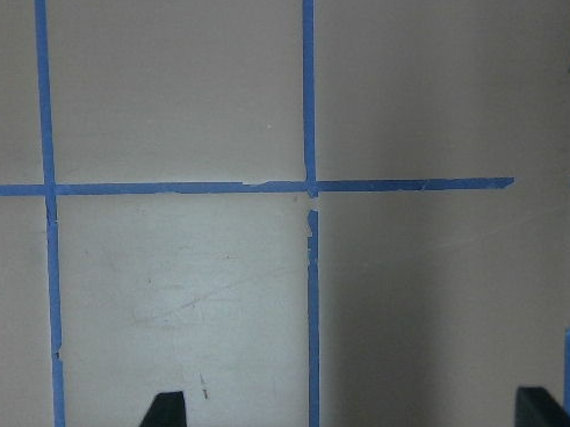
Checking: how far is point [229, 51] from my camera right now?
a. 18.9 inches b. 29.0 inches
-> a
How far away from the viewer does point [70, 258] sit?
a. 20.0 inches b. 38.8 inches
-> a
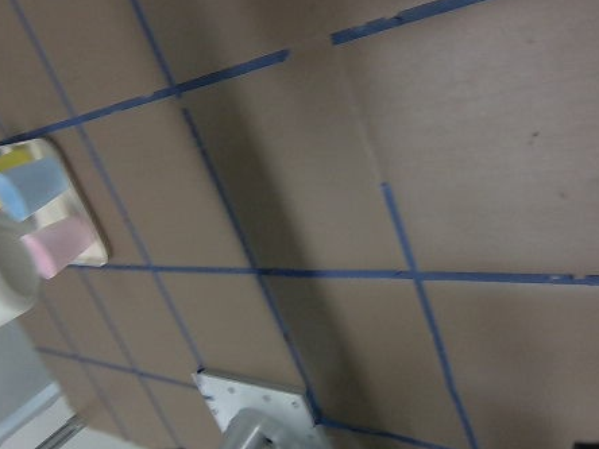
Checking: how far is point [232, 154] from my camera right now?
a. 19.5 inches b. 27.5 inches
-> b
How far away from the viewer does point [51, 192] sit?
a. 58.1 inches b. 23.7 inches c. 37.1 inches d. 15.2 inches
-> c
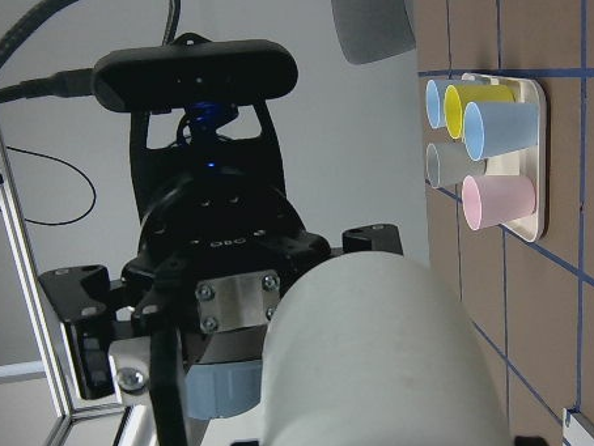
Checking: how far is point [368, 88] from my camera right now?
a. 82.3 inches b. 174.0 inches
-> a
How far away from the viewer does point [585, 127] sit?
a. 26.4 inches b. 56.8 inches
-> a
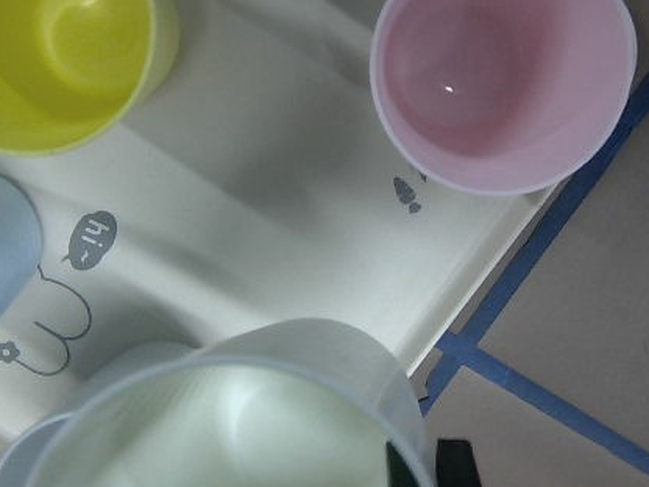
Checking: how far is point [471, 403] from my camera right now?
a. 19.3 inches b. 12.3 inches
-> b
How far away from the viewer does point [233, 46] sit?
a. 22.7 inches b. 10.7 inches
-> b
